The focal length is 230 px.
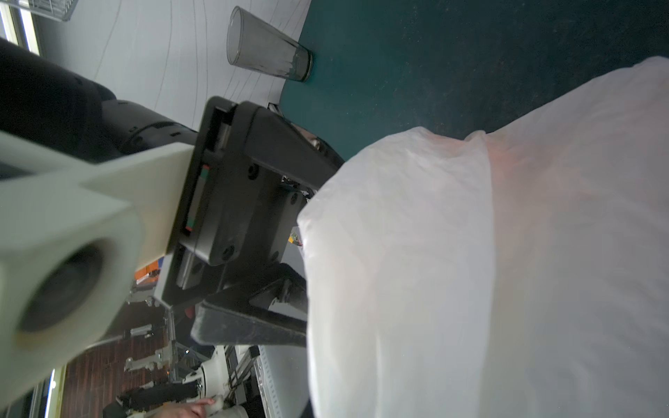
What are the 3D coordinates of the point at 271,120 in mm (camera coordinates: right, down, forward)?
(-28, -31, 94)

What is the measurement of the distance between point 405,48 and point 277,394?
0.757 m

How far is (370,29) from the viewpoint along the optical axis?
361 mm

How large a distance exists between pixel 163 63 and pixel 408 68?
19.68 inches

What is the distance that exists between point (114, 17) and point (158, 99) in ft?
0.463

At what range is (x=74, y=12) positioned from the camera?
391mm

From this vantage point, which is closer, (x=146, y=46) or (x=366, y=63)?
(x=366, y=63)

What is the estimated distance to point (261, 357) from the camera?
690 millimetres

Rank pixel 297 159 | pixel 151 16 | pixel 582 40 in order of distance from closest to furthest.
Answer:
1. pixel 297 159
2. pixel 582 40
3. pixel 151 16

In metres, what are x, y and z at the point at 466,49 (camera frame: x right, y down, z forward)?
(0.135, -0.156, 0.254)

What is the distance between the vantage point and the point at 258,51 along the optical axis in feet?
1.356

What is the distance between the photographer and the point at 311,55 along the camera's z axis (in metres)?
0.485

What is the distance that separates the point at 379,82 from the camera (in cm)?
34.8

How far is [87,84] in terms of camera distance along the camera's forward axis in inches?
4.59

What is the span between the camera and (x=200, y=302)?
11.6 centimetres

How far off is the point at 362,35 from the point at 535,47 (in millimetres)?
249

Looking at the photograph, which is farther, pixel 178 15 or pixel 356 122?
pixel 178 15
